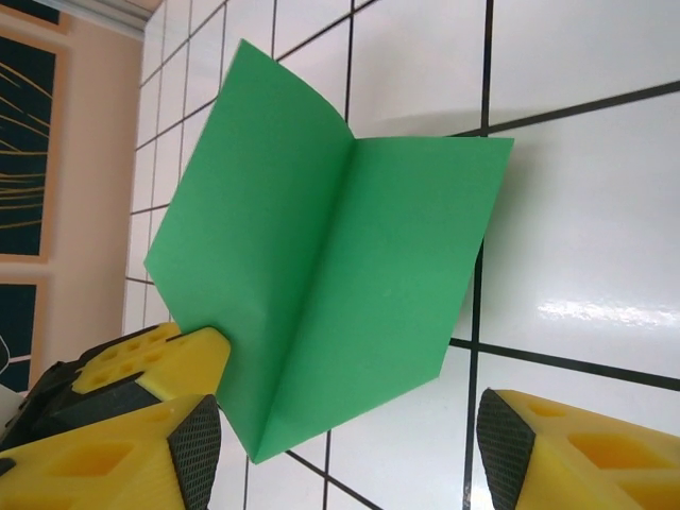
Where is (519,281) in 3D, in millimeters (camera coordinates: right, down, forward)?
(77, 9, 179)

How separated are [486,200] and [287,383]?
0.130 meters

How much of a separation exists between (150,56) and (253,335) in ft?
1.975

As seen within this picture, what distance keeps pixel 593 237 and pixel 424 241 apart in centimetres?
6.7

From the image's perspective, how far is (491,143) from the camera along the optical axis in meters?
0.174

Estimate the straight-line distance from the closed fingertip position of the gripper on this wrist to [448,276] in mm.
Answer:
104

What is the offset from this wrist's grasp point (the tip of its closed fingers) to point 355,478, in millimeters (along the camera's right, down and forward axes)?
(7, 95, 153)

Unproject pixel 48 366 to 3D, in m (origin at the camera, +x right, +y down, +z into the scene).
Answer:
(-0.435, 0.159, 0.620)

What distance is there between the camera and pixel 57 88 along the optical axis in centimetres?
63.1

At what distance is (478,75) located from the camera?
0.200m

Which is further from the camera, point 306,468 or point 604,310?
point 306,468

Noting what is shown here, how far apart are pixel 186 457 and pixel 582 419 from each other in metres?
0.072

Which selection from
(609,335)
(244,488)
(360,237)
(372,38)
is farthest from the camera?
(244,488)

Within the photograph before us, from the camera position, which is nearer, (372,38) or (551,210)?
(551,210)

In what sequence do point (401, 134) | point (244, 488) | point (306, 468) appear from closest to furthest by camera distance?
point (401, 134) < point (306, 468) < point (244, 488)

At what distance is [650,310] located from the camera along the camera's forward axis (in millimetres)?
143

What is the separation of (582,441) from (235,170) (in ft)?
0.490

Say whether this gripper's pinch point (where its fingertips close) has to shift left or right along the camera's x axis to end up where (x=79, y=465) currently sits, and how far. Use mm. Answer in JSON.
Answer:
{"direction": "left", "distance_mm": 45}

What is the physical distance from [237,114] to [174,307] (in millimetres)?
88

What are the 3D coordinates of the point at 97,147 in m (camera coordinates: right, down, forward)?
(-0.385, -0.178, 0.660)

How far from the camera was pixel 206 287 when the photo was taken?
7.23 inches

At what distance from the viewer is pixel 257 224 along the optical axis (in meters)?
0.186

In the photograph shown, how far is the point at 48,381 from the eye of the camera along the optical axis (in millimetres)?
201

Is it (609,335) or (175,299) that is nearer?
(609,335)

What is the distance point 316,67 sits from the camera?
0.302 meters

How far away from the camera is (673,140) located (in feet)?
0.464

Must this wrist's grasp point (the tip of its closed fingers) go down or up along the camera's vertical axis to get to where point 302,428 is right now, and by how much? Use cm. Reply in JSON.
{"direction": "down", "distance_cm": 4.8}
